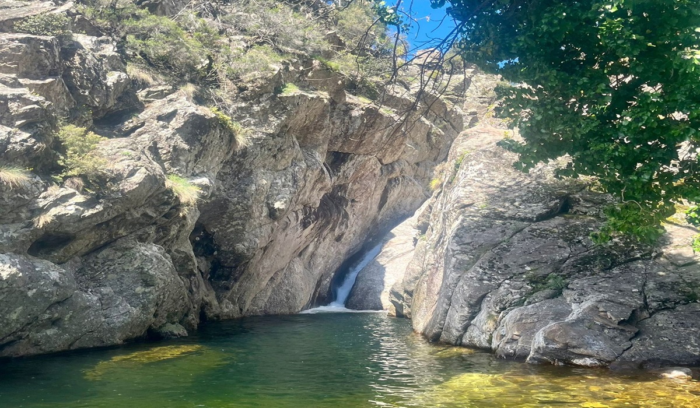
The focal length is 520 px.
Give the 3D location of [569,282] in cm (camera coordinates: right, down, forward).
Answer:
(592, 212, 1395)

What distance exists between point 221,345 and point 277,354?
7.97ft

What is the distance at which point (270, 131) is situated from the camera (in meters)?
24.4

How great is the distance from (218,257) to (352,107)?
435 inches

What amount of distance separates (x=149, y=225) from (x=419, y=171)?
2831 cm

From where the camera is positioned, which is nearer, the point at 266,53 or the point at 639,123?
the point at 639,123

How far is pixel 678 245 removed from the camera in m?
14.1

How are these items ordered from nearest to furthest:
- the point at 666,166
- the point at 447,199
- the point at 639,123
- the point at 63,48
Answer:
the point at 639,123 → the point at 666,166 → the point at 63,48 → the point at 447,199

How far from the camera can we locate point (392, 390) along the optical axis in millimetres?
9883

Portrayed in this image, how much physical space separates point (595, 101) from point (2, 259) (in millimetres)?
14523

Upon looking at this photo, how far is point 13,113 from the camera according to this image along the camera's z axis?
1454 cm

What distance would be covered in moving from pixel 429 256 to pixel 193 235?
432 inches

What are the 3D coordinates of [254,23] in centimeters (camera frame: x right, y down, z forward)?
(-502, -948, 2702)

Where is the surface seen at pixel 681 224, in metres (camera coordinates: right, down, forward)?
(9.73, 0.59, 15.16)

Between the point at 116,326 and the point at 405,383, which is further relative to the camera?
the point at 116,326

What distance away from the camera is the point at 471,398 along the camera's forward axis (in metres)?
8.95

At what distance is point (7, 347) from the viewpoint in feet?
45.1

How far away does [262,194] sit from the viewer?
24844mm

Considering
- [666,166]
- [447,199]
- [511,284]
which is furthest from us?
[447,199]

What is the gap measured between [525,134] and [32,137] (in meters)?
13.4

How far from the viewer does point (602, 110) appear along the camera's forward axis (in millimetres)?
10844

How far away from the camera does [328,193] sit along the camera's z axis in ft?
113
